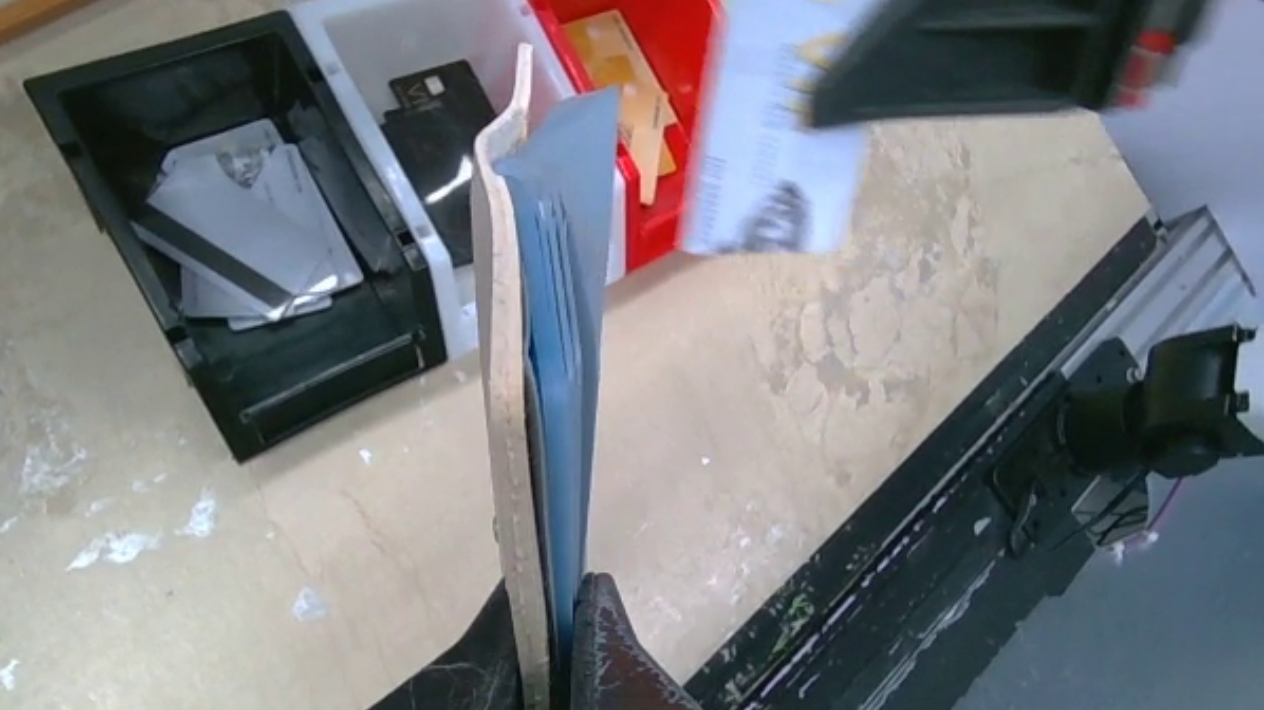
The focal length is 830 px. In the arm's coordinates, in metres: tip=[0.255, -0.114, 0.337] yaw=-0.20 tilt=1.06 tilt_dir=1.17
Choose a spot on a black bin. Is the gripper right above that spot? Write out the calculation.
Black bin: pixel (117, 110)
Where the gripper would land: (383, 610)
Gap right in the picture ≈ -0.139 m
Gap up in the picture ≈ 0.227 m
Picture right, in the arm's axes = (cos(yaw), sin(yaw)) = (cos(-0.20), sin(-0.20)) = (0.980, -0.199)
Picture up, in the arm's axes = (-sin(yaw), cos(yaw)) = (0.199, 0.980)
Move = gap right * picture right + gap up * picture up = -0.139 * (0.980, -0.199) + 0.227 * (0.199, 0.980) = (-0.091, 0.250) m
New position = tip + move = (0.255, -0.114) + (-0.091, 0.250) = (0.164, 0.136) m
Distance to move = sqrt((-0.091)^2 + 0.250^2) = 0.266 m
Lined up (within 0.02 m)? 0.266 >= 0.02, so no
